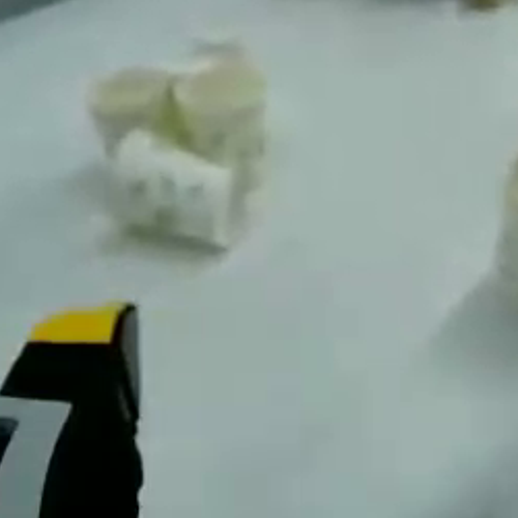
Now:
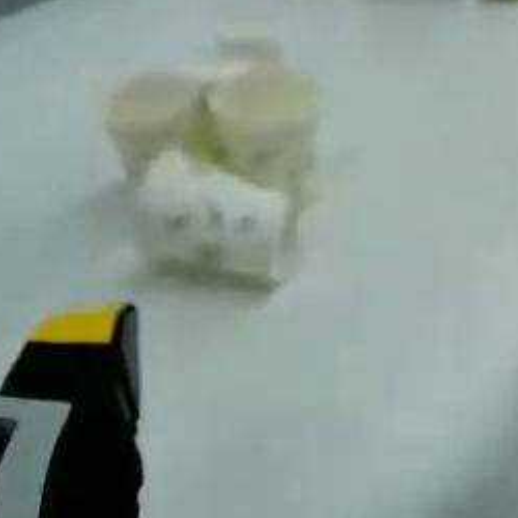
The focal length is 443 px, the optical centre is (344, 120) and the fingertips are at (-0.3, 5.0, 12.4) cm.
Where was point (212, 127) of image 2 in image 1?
[177, 112]
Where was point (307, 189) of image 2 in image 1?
[258, 168]
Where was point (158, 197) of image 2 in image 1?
[126, 170]
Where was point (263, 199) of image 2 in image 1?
[212, 173]
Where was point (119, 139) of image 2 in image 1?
[100, 123]
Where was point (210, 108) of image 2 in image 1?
[175, 96]
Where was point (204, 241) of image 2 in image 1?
[159, 207]
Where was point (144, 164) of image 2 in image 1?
[116, 143]
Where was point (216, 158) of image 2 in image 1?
[181, 140]
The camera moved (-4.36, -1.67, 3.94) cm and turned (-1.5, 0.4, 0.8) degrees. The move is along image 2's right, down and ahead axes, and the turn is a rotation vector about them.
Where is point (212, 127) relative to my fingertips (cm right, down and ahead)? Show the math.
Match in image 1: (177, 112)
Lens distortion: too large to triangulate
Depth ~ 27.6 cm
Right of the camera ~ -8.5 cm
Down from the camera ~ 0.4 cm
From the fingertips = (right, down, depth) - fingertips = (-8.5, 0.4, 27.6) - (-0.3, 5.0, 12.4) = (-8.2, -4.6, 15.2) cm
Would closing now pinch that exact spot? no
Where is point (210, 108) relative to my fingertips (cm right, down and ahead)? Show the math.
Match in image 1: (175, 96)
Lens distortion: too large to triangulate
Depth ~ 27.8 cm
Right of the camera ~ -8.7 cm
Down from the camera ~ -0.8 cm
From the fingertips = (right, down, depth) - fingertips = (-8.7, -0.8, 27.8) - (-0.3, 5.0, 12.4) = (-8.4, -5.8, 15.4) cm
Would closing now pinch that exact spot? no
